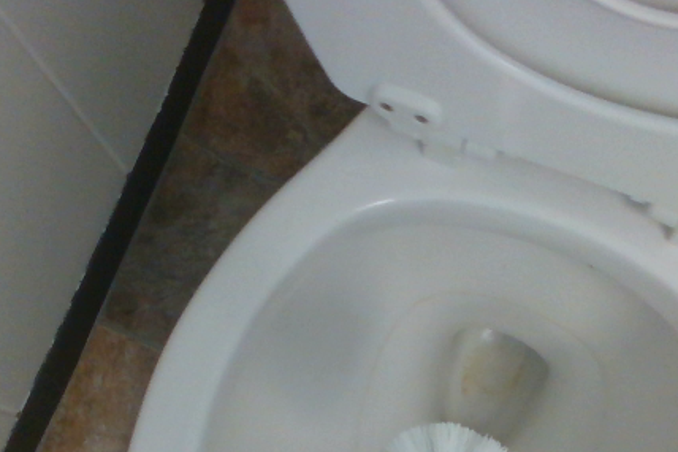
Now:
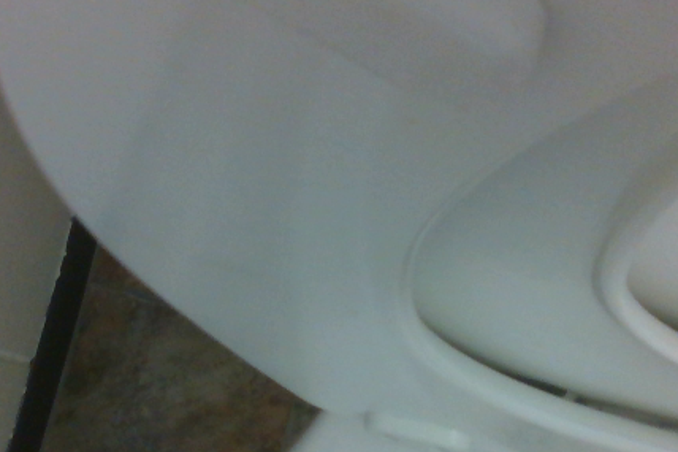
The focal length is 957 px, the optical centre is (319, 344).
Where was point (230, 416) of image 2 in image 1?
hidden
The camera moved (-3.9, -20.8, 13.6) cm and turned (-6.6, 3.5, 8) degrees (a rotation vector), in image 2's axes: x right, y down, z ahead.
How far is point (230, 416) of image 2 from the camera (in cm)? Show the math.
Same point in image 1: hidden, so can't triangulate
Depth: about 67.5 cm
